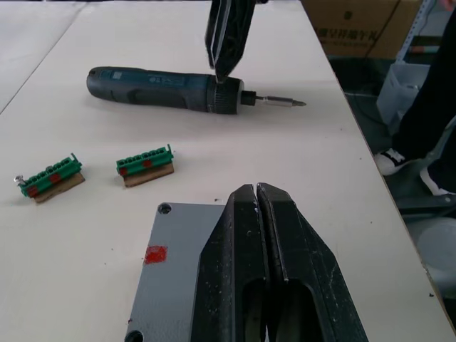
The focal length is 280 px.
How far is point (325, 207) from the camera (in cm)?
23.2
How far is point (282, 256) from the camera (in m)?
0.06
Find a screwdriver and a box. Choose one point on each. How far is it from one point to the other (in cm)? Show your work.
Screwdriver: pixel (194, 92), depth ≈ 28.4 cm
Box: pixel (343, 30), depth ≈ 114.1 cm
Offset across the image ≈ 70.3 cm
Depth offset = 114.1 - 28.4 = 85.7 cm
Straight-line distance = √(offset across the image² + depth offset²) = √(70.3² + 85.7²) = 110.8 cm
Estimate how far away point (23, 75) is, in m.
0.36
